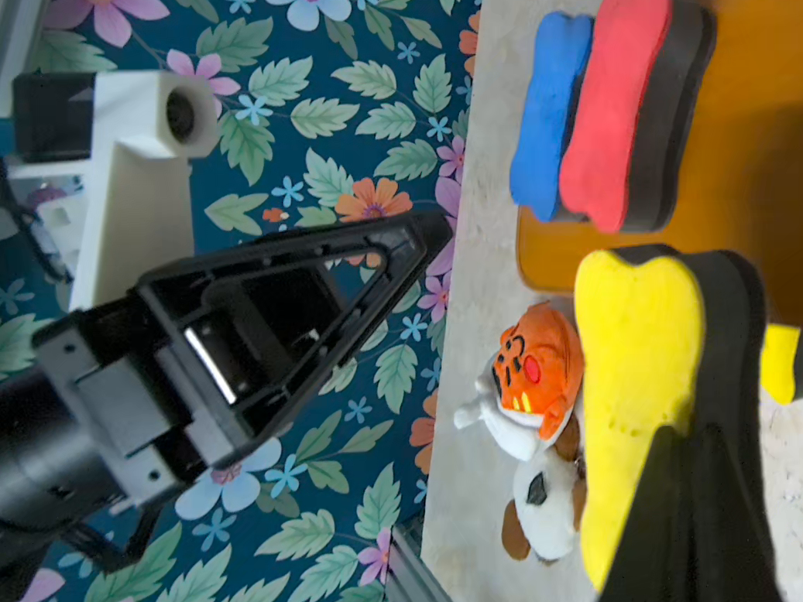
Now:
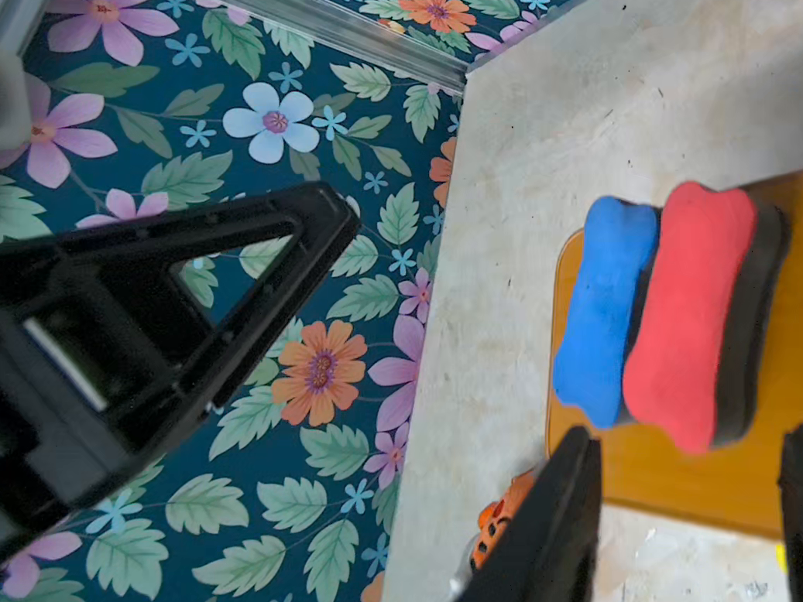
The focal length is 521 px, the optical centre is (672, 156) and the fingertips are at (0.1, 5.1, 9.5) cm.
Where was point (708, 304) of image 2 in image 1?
[626, 98]
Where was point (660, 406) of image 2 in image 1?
[586, 195]
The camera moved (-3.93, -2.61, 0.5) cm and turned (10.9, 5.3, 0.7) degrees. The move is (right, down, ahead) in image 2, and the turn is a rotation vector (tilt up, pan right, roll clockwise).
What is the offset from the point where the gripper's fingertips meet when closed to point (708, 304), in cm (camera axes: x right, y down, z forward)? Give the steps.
Same point in image 1: (626, 98)
Lens distortion: small
Without the rotation = (626, 98) rotated by (-10.9, -5.3, -0.7) degrees = (577, 198)
Disparity in x = 577 - 708 = -131 px
Pixels from centre = 577 - 672 = -95 px
Depth = (focal length * move right - pixels from centre * move ahead) / disparity = (521 * (-3.93) - (-95) * 0.5) / (-131) = (-2047.53 - (-47.5)) / (-131) = -2000.03 / (-131) = 15.3 cm
Right of the camera ≈ 1.1 cm
Down from the camera ≈ 4.1 cm
Offset = (right, down, depth) - fingertips = (1.1, 4.1, 15.3) - (0.1, 5.1, 9.5) = (1.0, -1.0, 5.8) cm
If I closed now, would that point be between the fingertips? no
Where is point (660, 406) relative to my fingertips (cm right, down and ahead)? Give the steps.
Same point in image 1: (586, 195)
Lens distortion: small
Without the rotation = (586, 195) rotated by (-10.9, -5.3, -0.7) degrees = (533, 301)
Disparity in x = 533 - 660 = -127 px
Pixels from centre = 533 - 672 = -139 px
Depth = (focal length * move right - pixels from centre * move ahead) / disparity = (521 * (-3.93) - (-139) * 0.5) / (-127) = (-2047.53 - (-69.5)) / (-127) = -1978.03 / (-127) = 15.6 cm
Right of the camera ≈ -0.4 cm
Down from the camera ≈ 7.0 cm
Offset = (right, down, depth) - fingertips = (-0.4, 7.0, 15.6) - (0.1, 5.1, 9.5) = (-0.5, 1.9, 6.1) cm
If I closed now, would that point be between the fingertips? no
